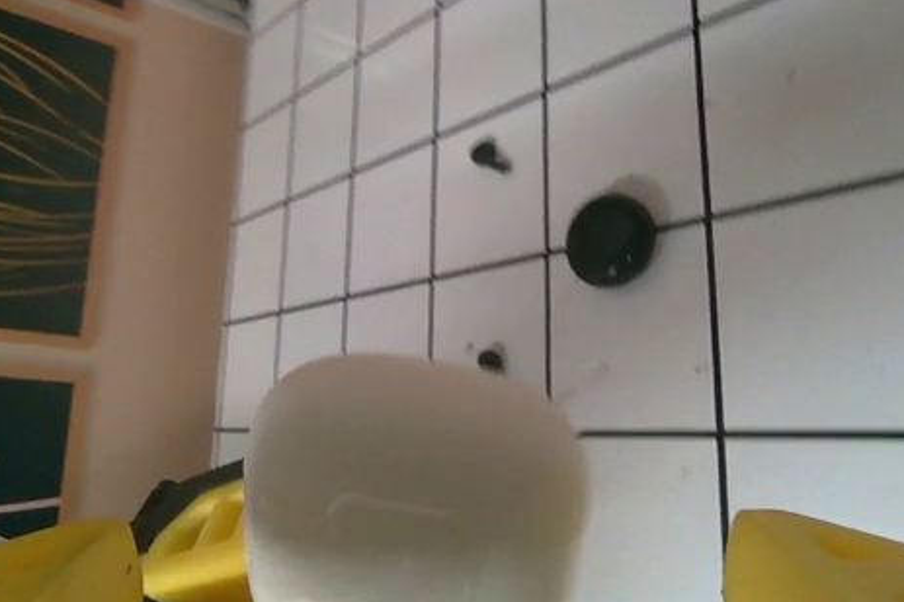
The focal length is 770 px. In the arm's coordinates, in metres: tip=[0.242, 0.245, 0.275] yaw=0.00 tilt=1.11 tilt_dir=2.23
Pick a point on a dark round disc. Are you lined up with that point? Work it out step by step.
Dark round disc: at (612, 241)
Going straight down, the gripper lands at: (430, 555)
Gap right in the image ≈ -0.143 m (measured in the arm's xy plane; from this camera angle, the point appears right of the landing spot)
Gap up in the image ≈ 0.137 m
Image right, in the arm's axes = (cos(yaw), sin(yaw)) = (cos(0.00), sin(0.00)) = (1.000, 0.000)
Image up, in the arm's axes = (-sin(yaw), cos(yaw)) = (0.000, 1.000)
Move = gap right * image right + gap up * image up = -0.143 * (1.000, 0.000) + 0.137 * (0.000, 1.000) = (-0.143, 0.137) m
New position = tip + move = (0.242, 0.245) + (-0.143, 0.137) = (0.099, 0.382) m
Distance to move = sqrt((-0.143)^2 + 0.137^2) = 0.198 m
Lined up (within 0.02 m)? 0.198 >= 0.02, so no
